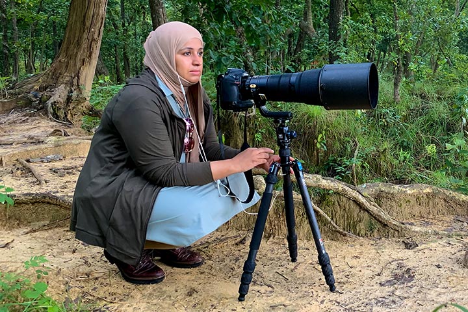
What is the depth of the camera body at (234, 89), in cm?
193.9
